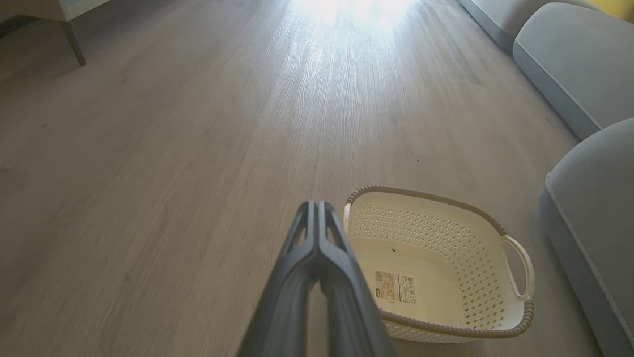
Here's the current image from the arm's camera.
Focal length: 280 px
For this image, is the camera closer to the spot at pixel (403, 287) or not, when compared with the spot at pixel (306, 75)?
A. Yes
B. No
A. Yes
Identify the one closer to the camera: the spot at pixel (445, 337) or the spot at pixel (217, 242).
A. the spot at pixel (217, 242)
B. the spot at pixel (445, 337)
B. the spot at pixel (445, 337)
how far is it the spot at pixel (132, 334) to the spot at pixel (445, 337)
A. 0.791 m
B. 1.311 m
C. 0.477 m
C. 0.477 m
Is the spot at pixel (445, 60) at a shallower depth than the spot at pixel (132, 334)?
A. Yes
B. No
B. No
